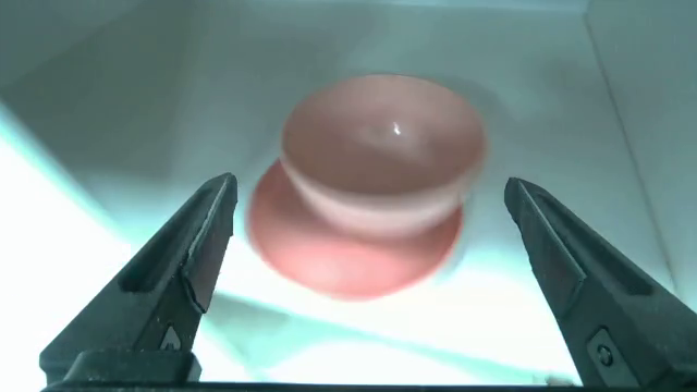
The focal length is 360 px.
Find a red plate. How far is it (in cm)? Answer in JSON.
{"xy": [350, 267], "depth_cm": 27.9}
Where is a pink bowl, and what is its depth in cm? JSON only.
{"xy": [371, 173], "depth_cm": 30.9}
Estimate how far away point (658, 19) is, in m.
0.325
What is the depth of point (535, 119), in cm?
39.0
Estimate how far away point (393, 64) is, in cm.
45.7
